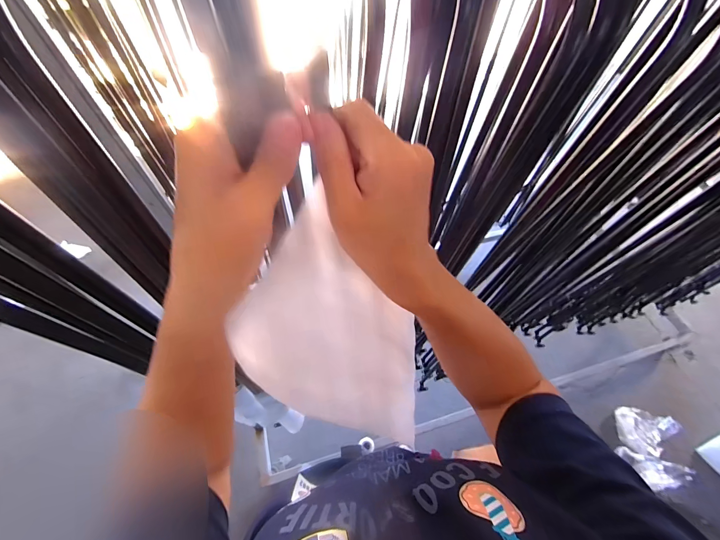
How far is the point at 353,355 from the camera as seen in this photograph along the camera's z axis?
0.22m

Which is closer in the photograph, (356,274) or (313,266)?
(313,266)

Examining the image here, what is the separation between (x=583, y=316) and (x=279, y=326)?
1243mm

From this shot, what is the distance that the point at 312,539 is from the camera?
0.20m

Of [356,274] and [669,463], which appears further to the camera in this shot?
[669,463]

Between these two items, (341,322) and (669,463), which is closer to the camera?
(341,322)

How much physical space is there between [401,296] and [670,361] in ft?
6.80

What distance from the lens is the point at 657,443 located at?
51.25 inches

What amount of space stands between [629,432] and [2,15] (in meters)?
1.93

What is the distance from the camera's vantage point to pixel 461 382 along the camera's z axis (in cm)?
29.7

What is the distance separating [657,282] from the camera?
37.14 inches

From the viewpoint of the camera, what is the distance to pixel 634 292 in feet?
3.13

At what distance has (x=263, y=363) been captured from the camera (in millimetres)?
187

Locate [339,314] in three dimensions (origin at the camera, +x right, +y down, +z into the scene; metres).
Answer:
(-0.013, 0.028, 0.201)

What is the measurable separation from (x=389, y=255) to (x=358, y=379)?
10.3 centimetres

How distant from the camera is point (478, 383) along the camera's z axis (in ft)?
0.94

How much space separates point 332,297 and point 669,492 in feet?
5.85

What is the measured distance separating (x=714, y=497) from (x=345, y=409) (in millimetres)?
1856

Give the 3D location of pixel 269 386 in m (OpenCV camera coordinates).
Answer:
(-0.055, 0.071, 0.192)

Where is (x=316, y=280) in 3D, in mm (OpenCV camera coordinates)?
(-25, 6, 184)

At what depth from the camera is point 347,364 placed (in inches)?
8.71

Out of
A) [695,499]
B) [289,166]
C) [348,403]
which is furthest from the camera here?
[695,499]

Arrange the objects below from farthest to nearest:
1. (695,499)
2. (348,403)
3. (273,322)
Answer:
(695,499), (348,403), (273,322)
